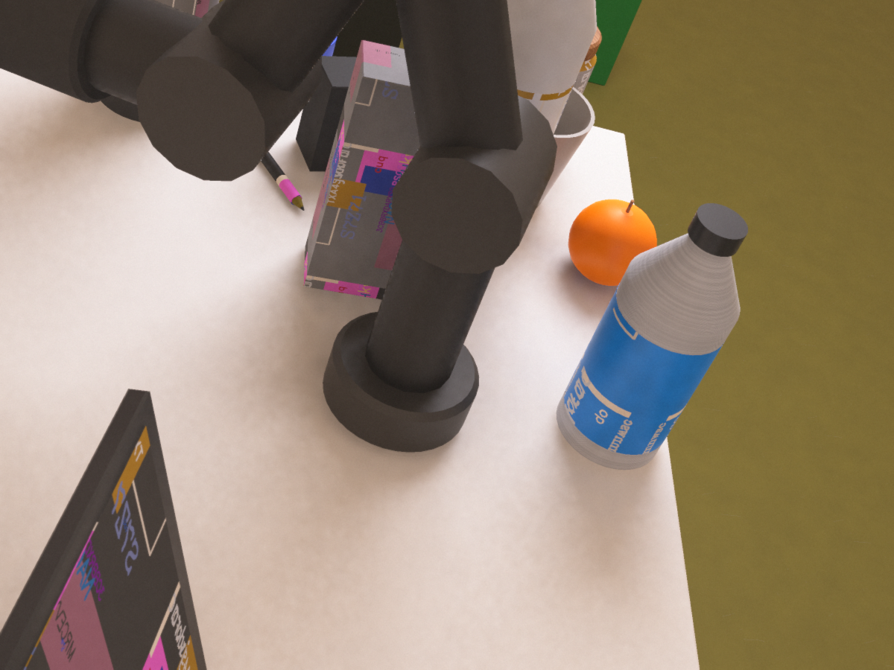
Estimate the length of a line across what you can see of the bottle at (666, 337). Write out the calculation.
True size ≈ 6.8 cm
Endpoints: (609, 304), (710, 364)
Size in the image = √((710 − 609)² + (364 − 304)²) = 117 px
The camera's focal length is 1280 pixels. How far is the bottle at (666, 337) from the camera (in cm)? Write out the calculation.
Depth = focal length × true size ÷ size in the image = 1280 × 6.8 ÷ 117 = 74.4 cm
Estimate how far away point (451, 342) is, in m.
0.717
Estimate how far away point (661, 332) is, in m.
0.714
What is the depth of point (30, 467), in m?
0.671
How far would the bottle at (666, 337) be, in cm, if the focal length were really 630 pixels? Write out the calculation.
Depth = focal length × true size ÷ size in the image = 630 × 6.8 ÷ 117 = 36.6 cm
